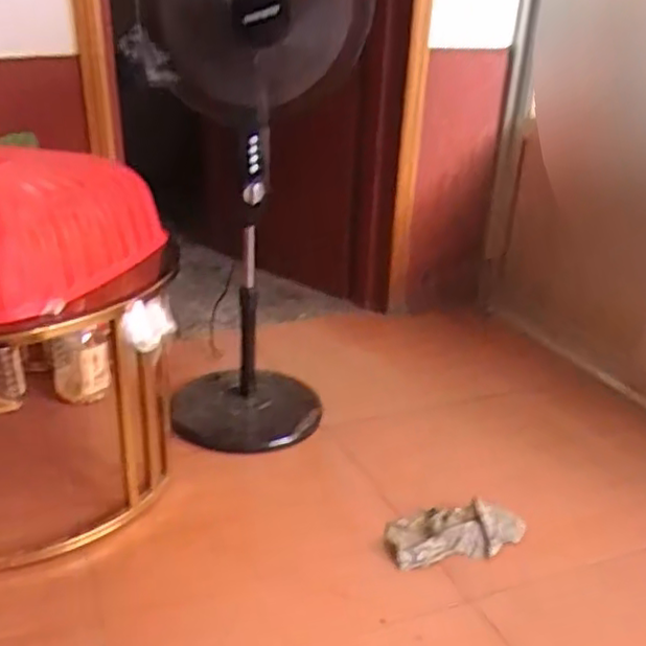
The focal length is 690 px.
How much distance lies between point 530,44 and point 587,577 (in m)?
1.611

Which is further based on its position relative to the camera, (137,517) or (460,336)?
(460,336)

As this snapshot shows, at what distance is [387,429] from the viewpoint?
1652 millimetres

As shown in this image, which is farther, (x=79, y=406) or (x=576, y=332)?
(x=576, y=332)

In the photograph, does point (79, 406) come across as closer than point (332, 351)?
Yes

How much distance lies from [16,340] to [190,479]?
1.739ft

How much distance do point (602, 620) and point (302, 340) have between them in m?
1.058

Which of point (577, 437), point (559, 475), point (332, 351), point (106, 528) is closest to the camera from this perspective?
point (106, 528)

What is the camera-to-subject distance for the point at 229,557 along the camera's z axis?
120.3 centimetres

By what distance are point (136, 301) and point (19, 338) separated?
0.201m

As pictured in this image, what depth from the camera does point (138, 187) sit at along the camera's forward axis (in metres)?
1.271

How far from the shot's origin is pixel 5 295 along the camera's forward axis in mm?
1079

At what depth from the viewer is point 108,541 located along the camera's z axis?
47.61 inches

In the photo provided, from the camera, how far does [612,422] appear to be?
5.868 ft

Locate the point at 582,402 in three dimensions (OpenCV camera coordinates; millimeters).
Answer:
(674, 214, 1852)

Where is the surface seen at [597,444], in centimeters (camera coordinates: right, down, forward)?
(64.9, 29.4, 168.0)

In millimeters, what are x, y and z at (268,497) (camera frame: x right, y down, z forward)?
(-113, 356, 1373)

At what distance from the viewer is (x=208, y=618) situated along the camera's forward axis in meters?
1.088

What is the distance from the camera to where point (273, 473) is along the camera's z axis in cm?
145.2

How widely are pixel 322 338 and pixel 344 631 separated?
3.358 feet

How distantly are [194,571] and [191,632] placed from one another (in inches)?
4.90

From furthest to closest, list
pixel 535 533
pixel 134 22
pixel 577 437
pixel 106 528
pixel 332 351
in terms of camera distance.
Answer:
pixel 134 22
pixel 332 351
pixel 577 437
pixel 535 533
pixel 106 528

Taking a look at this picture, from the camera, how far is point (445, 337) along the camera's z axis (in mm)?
2149
